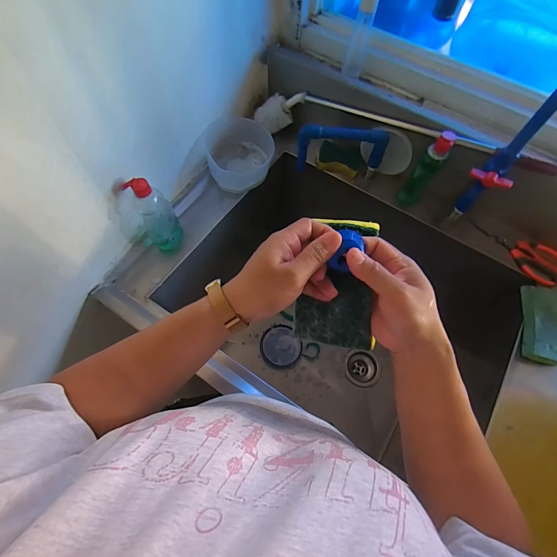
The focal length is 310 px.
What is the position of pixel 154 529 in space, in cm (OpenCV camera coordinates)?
(-6.3, 12.7, 15.6)

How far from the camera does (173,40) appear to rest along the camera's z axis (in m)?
0.465

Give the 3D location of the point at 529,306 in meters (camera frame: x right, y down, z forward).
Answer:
(0.464, 0.052, 0.567)

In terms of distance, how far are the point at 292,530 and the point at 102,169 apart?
49.3 cm

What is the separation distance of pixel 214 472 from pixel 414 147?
65.9 centimetres

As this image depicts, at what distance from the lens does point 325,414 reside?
0.838 metres

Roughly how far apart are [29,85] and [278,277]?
337 mm

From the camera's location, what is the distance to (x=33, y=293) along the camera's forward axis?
0.441m

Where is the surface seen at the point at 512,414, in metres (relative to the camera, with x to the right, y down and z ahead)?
(0.448, 0.261, 0.589)

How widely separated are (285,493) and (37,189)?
0.435 meters

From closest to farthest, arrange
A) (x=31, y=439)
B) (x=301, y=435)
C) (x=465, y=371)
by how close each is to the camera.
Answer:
1. (x=31, y=439)
2. (x=301, y=435)
3. (x=465, y=371)

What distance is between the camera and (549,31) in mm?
612

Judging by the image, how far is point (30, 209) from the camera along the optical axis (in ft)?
1.261

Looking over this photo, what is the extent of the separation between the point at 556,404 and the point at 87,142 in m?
0.855

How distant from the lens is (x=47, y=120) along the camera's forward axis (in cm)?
35.9

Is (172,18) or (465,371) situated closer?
(172,18)

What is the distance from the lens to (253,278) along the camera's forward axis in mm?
277

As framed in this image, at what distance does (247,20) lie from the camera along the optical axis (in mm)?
582

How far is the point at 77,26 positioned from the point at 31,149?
0.146 meters

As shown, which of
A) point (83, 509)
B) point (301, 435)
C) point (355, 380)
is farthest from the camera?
point (355, 380)

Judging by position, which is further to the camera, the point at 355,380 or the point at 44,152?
the point at 355,380

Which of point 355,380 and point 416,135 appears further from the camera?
point 355,380

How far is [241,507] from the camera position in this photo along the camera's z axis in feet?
0.625
